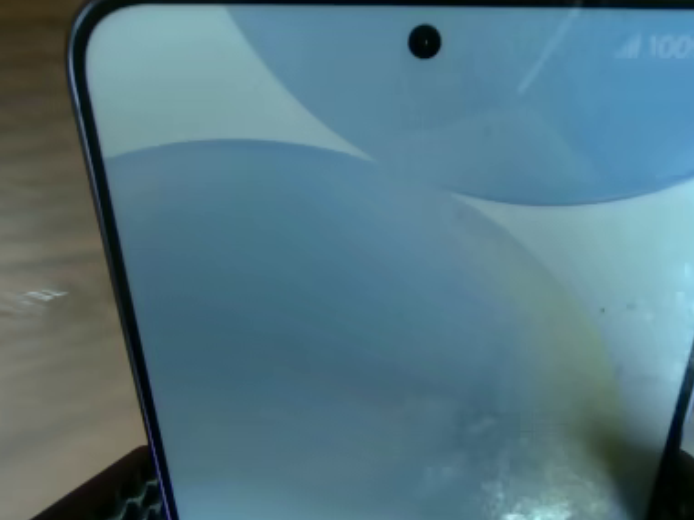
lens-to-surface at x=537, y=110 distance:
63 mm
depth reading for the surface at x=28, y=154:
150 mm
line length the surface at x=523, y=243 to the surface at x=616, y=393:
25 mm
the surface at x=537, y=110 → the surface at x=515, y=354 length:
31 mm
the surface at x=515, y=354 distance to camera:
75 mm
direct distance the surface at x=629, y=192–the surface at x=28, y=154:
139 mm
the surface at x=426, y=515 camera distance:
87 mm
